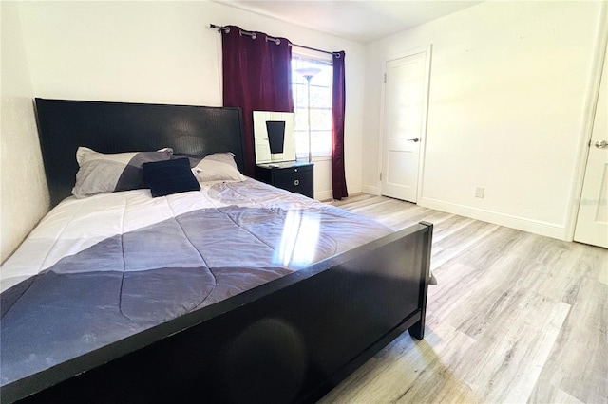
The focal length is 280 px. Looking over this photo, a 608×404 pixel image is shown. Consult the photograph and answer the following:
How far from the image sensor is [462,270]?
2.15 meters

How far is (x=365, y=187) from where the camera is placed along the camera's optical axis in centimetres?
472

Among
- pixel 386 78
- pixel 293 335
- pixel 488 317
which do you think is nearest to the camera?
pixel 293 335

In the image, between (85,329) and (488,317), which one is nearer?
(85,329)

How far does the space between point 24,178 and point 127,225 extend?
991 millimetres

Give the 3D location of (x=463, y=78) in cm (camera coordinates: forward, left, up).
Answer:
(324, -186, 145)

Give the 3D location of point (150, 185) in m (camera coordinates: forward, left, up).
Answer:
(2.02, 1.12, 0.12)

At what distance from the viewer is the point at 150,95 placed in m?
2.61

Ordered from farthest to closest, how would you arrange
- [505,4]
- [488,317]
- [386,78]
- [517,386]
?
[386,78]
[505,4]
[488,317]
[517,386]

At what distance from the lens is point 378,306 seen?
3.95 ft

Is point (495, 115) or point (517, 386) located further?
point (495, 115)

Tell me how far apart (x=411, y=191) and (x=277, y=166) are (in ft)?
6.81

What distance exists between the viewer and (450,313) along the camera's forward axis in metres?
1.68

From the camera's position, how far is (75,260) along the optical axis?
40.4 inches

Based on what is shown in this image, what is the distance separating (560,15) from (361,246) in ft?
10.2

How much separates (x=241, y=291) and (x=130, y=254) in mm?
526

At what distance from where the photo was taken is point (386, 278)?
3.93 ft

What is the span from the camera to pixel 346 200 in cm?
426

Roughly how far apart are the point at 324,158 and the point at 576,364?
10.9 feet

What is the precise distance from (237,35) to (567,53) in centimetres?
314

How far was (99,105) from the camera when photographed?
2309 mm

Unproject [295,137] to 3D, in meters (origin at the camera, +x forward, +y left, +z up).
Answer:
(3.82, 0.11, 0.90)

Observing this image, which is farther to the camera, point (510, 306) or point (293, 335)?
point (510, 306)
